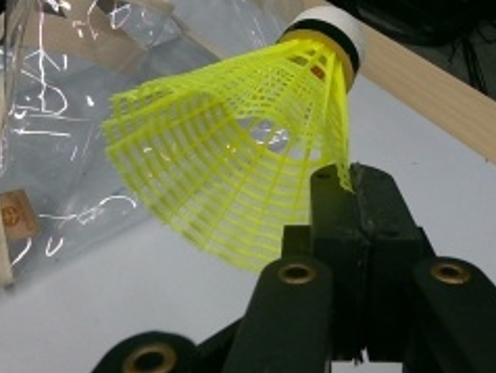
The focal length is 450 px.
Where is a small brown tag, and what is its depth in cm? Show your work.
Position in the image: (17, 213)
Edge pixels: (12, 193), (23, 238)
Size in the image = √((23 − 12)² + (238 − 193)²) = 46 px
Real size ≈ 2.9 cm
Depth = focal length × real size ÷ size in the image = 450 × 2.9 ÷ 46 = 28.4 cm
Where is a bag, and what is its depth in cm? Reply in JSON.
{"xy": [142, 1], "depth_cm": 33.3}
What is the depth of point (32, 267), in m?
0.29
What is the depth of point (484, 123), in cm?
42.6
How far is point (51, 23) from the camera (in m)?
0.30
